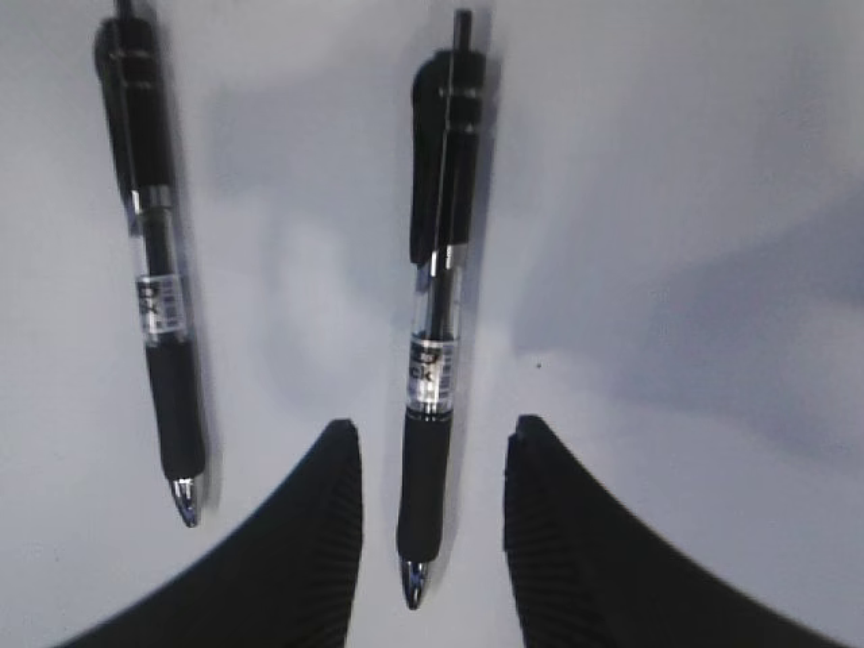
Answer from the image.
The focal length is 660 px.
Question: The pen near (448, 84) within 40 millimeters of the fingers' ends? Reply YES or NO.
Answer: NO

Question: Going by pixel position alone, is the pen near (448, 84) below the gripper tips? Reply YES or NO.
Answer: NO

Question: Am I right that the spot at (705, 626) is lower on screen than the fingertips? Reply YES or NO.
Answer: YES

